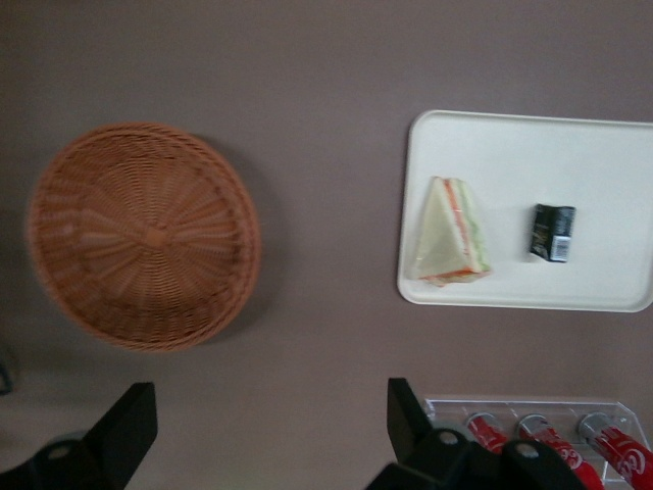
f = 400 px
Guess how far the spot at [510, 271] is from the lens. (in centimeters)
56.9
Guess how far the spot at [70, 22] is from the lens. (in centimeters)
50.2
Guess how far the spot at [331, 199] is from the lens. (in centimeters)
54.7
